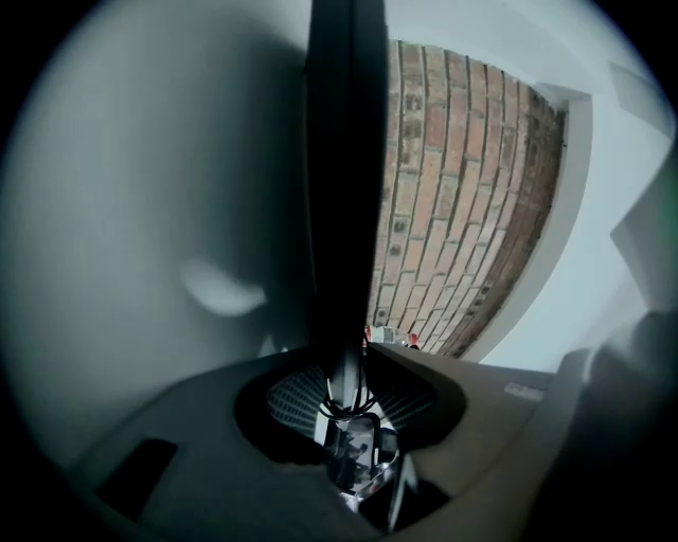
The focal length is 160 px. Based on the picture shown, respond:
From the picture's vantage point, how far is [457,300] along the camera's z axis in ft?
1.945

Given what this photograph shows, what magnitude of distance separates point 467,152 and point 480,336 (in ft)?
2.913

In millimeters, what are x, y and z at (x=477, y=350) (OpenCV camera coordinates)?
(734, 444, 662)

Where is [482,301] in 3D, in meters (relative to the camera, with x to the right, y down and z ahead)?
(0.633, 0.142, 0.580)

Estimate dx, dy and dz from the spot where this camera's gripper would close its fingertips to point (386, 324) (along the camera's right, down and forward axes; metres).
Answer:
(0.198, 0.205, 0.608)

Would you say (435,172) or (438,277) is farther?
(438,277)

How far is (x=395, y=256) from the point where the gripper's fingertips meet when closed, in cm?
45.5

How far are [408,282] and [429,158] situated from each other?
1.352ft

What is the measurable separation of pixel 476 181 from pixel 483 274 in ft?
1.184

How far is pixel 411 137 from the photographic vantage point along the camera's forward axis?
0.321 m

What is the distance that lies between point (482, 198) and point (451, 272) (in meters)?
0.277

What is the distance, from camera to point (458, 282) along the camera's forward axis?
544 millimetres

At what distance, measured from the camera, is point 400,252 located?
50.9cm

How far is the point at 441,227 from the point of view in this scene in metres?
0.443

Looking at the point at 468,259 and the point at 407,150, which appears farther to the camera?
the point at 468,259

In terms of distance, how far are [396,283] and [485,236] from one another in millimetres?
360

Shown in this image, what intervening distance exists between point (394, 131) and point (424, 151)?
93 mm

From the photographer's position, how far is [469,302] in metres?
0.592

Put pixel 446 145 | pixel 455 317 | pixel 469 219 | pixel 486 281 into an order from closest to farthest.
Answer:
pixel 446 145, pixel 469 219, pixel 486 281, pixel 455 317

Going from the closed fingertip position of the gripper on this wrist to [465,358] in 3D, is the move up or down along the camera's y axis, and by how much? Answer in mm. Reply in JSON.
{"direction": "down", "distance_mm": 481}

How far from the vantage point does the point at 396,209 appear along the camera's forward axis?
43.4 cm

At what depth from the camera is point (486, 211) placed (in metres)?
0.387

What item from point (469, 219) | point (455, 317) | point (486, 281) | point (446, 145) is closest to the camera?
point (446, 145)

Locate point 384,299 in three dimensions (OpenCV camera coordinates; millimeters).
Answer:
(168, 119, 631)

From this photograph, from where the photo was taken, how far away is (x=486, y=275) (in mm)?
510
